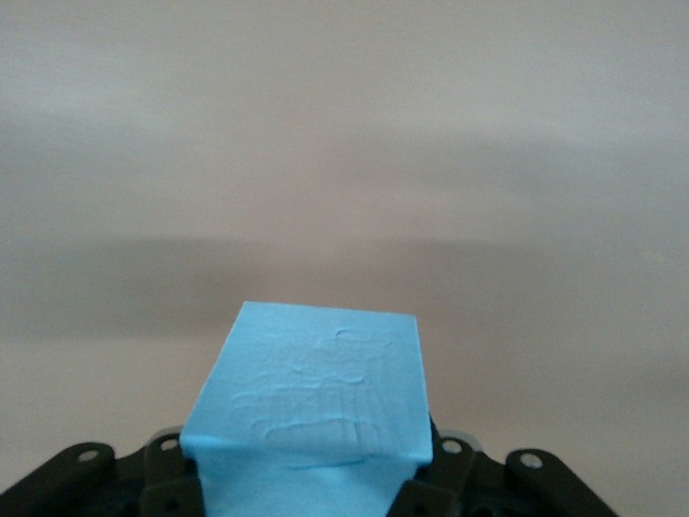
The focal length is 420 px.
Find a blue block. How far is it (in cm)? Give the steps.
Position in the image: (309, 424)
Opposite edges: (193, 409), (427, 409)
Apparent span = 427 - 193 = 234 px
True span: about 6.1 cm
Depth = focal length * true span / apparent span = 420 * 6.1 / 234 = 10.9 cm
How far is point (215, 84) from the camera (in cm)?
26.4
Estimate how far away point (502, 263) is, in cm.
32.0
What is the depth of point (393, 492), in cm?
10.2
